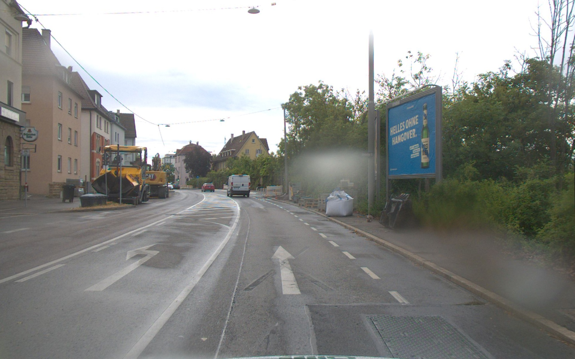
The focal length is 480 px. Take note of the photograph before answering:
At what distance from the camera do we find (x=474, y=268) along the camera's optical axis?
8.18 metres

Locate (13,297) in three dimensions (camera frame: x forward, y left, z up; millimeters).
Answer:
(6146, 3546, -1467)

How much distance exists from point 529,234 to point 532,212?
2.67 feet

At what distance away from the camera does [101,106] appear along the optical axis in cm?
6524

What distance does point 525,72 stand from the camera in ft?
60.8

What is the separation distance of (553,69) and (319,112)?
132 ft

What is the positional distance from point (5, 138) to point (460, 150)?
2845 centimetres

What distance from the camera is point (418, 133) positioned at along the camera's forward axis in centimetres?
1698

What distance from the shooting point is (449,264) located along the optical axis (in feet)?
28.3

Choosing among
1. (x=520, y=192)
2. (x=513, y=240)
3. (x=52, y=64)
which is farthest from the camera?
(x=52, y=64)

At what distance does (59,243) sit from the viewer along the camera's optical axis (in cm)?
1149

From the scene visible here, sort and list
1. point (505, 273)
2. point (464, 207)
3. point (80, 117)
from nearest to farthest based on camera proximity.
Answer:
point (505, 273), point (464, 207), point (80, 117)

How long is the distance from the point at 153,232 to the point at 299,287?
8137 mm

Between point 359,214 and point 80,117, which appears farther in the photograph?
point 80,117

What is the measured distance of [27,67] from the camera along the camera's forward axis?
42.2m

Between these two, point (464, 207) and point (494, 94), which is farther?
point (494, 94)

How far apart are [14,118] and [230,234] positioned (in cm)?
2495

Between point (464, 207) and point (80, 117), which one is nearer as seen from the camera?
point (464, 207)

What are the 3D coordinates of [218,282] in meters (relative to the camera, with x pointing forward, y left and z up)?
(7.33, 1.11, -1.53)

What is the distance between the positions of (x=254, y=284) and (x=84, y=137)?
187ft

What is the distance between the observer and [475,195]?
13257 mm

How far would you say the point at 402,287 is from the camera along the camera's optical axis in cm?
711

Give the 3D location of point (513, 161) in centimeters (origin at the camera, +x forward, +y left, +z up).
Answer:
(1695, -777, 52)
